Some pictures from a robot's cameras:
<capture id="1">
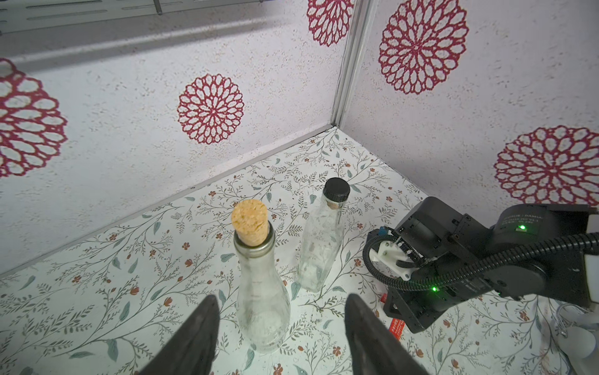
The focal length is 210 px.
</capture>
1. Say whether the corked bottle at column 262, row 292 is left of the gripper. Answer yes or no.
yes
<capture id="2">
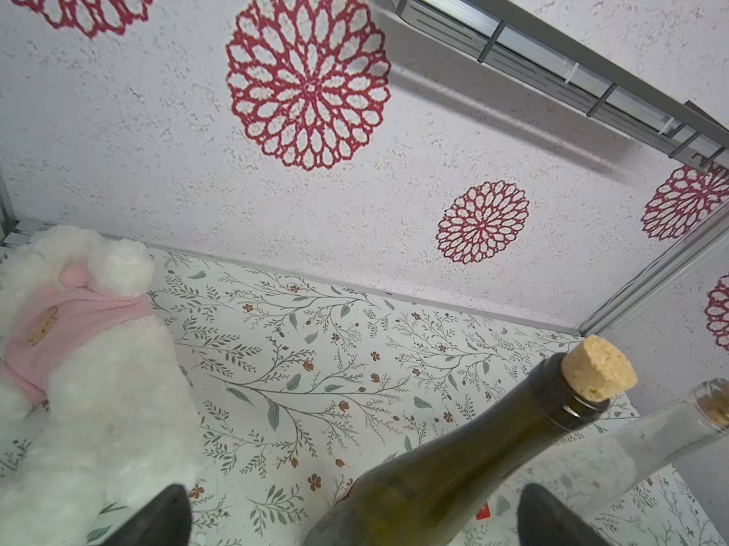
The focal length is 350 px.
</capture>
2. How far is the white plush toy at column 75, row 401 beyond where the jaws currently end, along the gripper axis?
6.5 inches
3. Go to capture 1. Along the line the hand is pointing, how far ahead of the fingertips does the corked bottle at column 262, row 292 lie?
2.4 inches
